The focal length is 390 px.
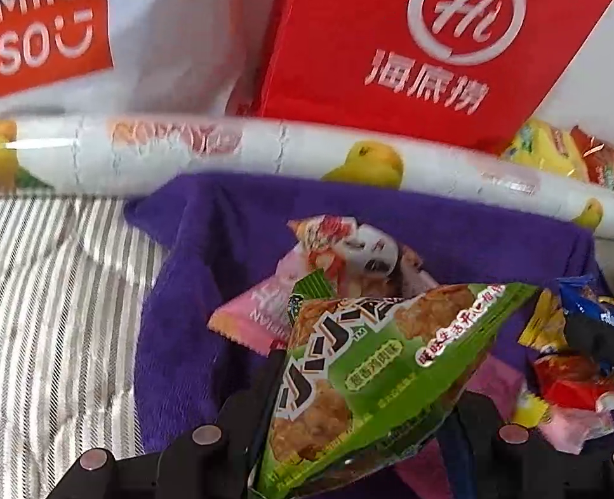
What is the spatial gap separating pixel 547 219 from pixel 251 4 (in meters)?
0.313

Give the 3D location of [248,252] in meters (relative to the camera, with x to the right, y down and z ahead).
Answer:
(-0.034, 0.002, 0.225)

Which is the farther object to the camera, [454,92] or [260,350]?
[454,92]

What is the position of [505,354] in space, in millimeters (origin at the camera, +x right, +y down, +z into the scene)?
(129, 70, 226)

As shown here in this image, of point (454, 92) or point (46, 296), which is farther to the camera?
point (454, 92)

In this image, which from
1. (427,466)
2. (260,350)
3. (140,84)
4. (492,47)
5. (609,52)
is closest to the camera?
(427,466)

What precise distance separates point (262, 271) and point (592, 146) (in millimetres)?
474

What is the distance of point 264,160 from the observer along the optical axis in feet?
0.727

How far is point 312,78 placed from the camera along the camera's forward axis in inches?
9.90

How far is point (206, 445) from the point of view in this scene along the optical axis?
0.240ft

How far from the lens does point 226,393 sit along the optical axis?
158 mm

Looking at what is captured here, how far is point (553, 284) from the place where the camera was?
0.279 m

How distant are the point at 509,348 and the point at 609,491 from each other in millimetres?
200

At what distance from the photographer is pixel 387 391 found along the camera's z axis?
73mm

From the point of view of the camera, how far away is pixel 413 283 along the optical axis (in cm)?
19.1

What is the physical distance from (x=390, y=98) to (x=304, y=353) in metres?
0.231

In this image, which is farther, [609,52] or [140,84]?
[609,52]

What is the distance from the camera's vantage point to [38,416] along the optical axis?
146 mm

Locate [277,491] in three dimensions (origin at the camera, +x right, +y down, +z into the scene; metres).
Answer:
(-0.007, 0.048, 0.067)

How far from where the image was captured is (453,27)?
217 mm

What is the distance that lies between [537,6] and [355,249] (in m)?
0.215

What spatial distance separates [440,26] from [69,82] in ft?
0.767

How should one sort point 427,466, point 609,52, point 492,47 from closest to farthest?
point 427,466, point 492,47, point 609,52
